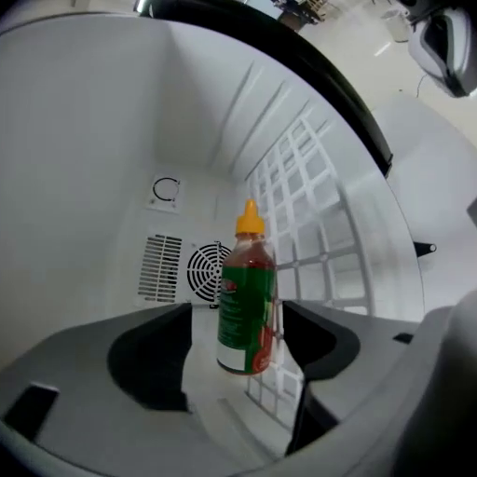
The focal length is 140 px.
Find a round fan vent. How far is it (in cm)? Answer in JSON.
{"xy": [204, 269], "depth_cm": 17.3}
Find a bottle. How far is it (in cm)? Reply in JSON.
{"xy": [246, 298], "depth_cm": 10.0}
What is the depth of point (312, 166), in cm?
11.3
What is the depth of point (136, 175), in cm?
16.4
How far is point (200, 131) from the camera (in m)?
0.166
